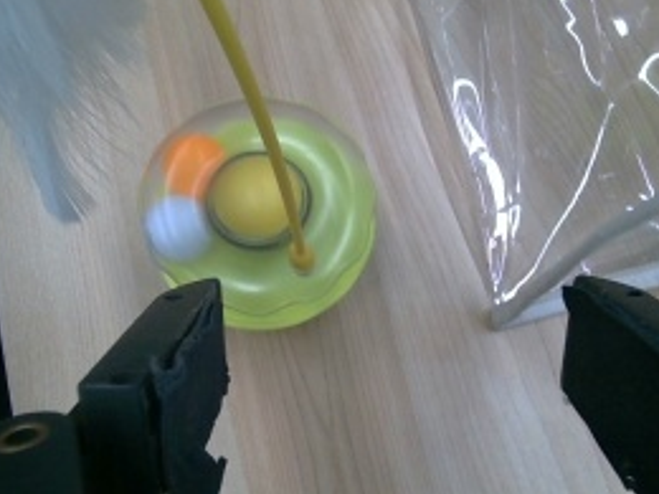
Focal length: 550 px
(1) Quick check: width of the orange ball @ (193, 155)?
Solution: 1.8cm
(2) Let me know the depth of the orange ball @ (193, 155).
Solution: 19.7cm
